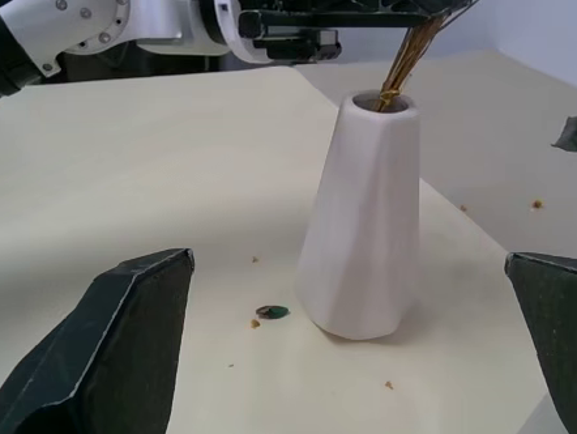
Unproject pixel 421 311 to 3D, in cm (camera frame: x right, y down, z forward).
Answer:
(9.1, 6.5, 35.2)

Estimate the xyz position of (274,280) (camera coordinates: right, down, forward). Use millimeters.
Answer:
(-10, 45, 372)

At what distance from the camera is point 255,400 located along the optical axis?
0.944 feet

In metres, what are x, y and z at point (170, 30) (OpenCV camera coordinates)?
(-0.064, -0.101, 0.280)

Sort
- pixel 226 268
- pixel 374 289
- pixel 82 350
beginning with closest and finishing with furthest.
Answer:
1. pixel 82 350
2. pixel 374 289
3. pixel 226 268

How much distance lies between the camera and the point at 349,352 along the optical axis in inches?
12.58

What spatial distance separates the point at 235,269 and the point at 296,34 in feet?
0.61

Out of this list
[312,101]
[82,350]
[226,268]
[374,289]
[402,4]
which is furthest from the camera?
[312,101]

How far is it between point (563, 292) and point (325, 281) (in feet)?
0.74

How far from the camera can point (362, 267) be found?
0.29 metres

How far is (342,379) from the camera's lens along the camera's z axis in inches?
11.93

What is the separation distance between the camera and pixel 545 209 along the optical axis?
468 millimetres

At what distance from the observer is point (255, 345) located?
1.052 feet

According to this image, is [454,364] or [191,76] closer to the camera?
[454,364]

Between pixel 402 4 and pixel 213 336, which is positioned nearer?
pixel 402 4

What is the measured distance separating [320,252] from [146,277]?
22.8cm

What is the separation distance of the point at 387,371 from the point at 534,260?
0.23 meters

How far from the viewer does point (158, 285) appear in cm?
8.4

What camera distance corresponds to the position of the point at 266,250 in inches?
15.69

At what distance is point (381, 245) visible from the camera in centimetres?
28.5

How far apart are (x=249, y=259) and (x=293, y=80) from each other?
40.8 centimetres

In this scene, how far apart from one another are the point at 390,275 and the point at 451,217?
0.582ft

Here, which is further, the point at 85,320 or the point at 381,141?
the point at 381,141
